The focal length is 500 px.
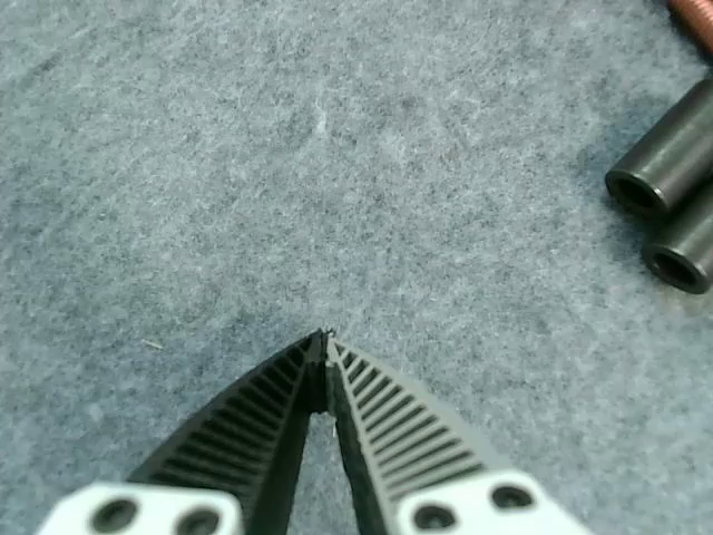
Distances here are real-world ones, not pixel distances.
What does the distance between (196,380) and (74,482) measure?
4.5 centimetres

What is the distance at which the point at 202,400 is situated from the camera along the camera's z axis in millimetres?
143

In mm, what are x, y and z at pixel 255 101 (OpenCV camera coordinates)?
(-30, -50, 152)

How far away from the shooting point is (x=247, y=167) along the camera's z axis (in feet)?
0.49

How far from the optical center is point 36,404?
0.481ft

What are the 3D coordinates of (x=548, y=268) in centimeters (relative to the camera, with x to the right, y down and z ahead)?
(5.2, 0.0, 13.7)

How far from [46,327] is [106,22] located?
3.82 inches

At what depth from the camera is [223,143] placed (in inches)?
5.95

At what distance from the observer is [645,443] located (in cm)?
12.9

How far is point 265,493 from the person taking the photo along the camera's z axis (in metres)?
0.08

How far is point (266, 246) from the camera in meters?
0.15

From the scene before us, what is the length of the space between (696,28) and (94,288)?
18.7 cm

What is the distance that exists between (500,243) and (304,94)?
72mm

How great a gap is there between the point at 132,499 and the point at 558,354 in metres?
0.11

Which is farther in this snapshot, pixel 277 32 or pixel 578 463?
pixel 277 32

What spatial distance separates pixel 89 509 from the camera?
0.07m

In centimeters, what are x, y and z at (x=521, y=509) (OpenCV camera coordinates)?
(2.3, 3.4, 7.1)

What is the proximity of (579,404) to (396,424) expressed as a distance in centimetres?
6.6

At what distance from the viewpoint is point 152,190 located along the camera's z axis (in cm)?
15.2
